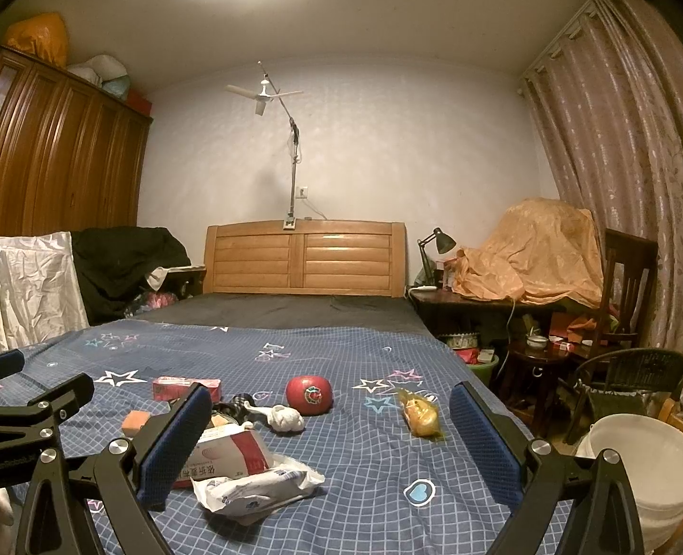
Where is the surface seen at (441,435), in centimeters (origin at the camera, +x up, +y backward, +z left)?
(-23.2, -37.3, -15.2)

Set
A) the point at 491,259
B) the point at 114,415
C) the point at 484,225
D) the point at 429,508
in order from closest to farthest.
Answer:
the point at 429,508, the point at 114,415, the point at 491,259, the point at 484,225

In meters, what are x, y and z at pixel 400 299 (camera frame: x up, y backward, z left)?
(-0.153, -2.036, -0.414)

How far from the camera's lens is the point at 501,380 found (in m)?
1.395

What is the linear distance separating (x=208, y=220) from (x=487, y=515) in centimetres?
272.0

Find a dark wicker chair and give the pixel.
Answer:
[631, 371]

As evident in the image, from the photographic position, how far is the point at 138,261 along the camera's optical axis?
1.859m

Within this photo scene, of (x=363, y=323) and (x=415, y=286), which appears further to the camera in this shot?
(x=415, y=286)

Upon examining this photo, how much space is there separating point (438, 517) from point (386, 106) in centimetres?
274.8

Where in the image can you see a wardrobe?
(45, 166)

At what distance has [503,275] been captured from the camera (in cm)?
160.8

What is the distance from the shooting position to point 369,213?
2283 millimetres

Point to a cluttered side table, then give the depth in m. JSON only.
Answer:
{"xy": [498, 304], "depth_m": 1.445}

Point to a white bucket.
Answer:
[650,471]

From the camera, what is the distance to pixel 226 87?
1.461m

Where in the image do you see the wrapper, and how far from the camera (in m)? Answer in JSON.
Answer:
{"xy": [255, 490], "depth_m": 0.210}

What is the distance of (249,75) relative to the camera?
240.7 cm

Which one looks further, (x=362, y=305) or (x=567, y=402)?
(x=362, y=305)

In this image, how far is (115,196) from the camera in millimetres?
2127

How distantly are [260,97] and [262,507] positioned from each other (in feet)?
6.662

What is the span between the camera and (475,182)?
219.6cm

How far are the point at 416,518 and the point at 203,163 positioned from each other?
2.944 meters
